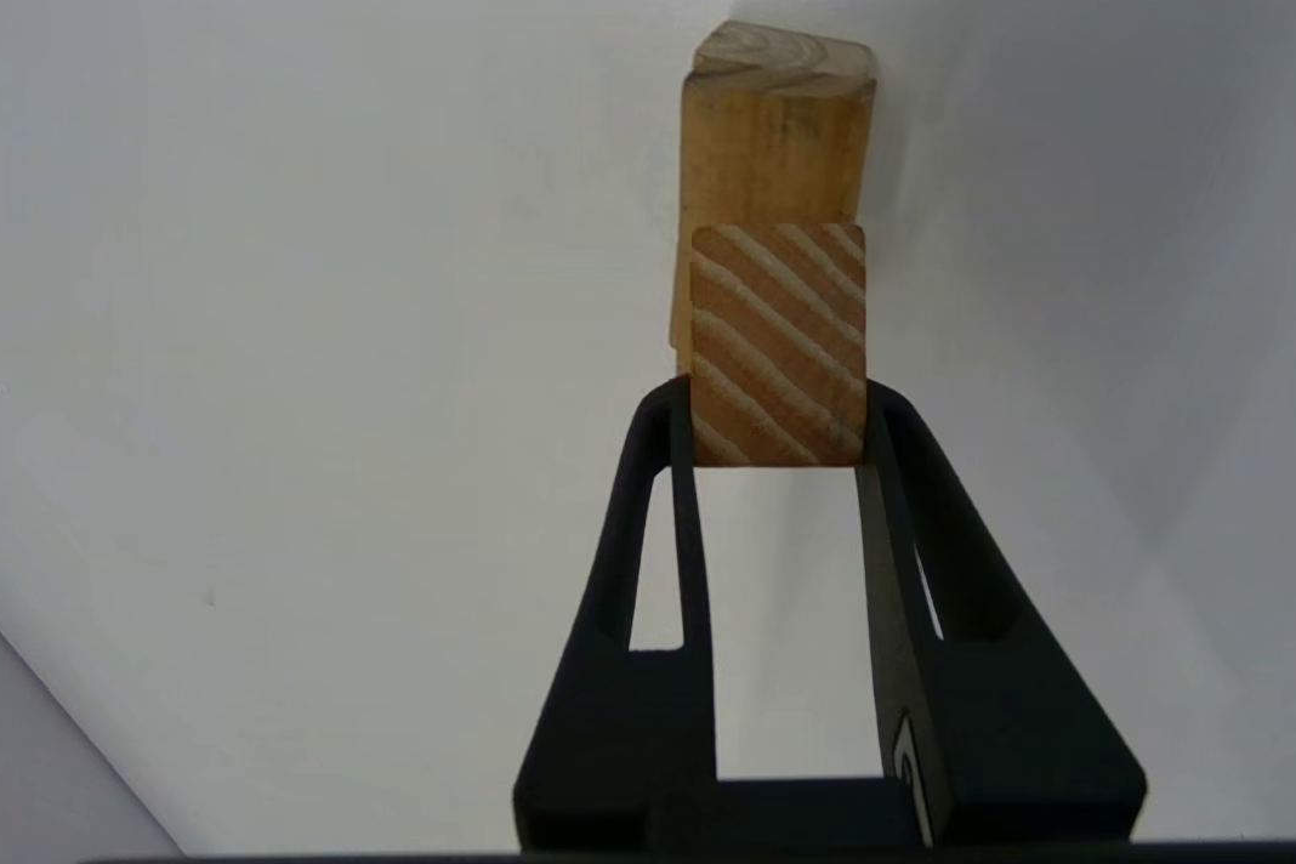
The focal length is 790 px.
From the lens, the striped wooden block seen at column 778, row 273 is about 10.5 cm away.
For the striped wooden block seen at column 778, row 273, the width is 2.4 cm.
